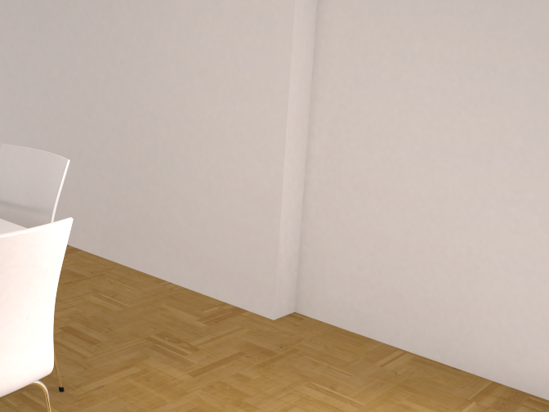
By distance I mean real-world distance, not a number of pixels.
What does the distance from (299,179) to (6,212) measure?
1.48m

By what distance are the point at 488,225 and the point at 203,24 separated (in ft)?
5.95

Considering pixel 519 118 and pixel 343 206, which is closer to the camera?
pixel 519 118

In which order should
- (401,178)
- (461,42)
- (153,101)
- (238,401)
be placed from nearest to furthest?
(238,401)
(461,42)
(401,178)
(153,101)

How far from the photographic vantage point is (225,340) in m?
3.50

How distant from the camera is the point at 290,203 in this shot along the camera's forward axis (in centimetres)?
373

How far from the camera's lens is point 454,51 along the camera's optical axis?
3.19 m

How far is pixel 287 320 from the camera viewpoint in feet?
12.5

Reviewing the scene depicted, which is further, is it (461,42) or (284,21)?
(284,21)

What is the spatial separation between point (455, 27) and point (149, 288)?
2193 millimetres

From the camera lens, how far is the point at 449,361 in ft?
11.2

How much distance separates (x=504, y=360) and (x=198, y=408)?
1.36 metres

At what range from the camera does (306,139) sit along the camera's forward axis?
374 centimetres

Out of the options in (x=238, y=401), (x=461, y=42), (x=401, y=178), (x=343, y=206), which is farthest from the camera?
(x=343, y=206)

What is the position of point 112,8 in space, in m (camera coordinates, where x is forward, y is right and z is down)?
(4.31, -0.98, -1.19)

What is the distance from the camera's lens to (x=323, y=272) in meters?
3.79

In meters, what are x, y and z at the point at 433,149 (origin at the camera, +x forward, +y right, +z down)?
(3.31, 0.72, -0.26)

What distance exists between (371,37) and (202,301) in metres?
1.68

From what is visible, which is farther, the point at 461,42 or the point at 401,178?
the point at 401,178

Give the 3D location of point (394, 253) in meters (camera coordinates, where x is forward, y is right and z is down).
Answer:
(3.51, 0.57, 0.23)

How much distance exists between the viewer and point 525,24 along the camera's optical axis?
298 cm

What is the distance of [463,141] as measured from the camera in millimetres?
3215

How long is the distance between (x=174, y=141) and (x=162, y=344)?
1.24 metres
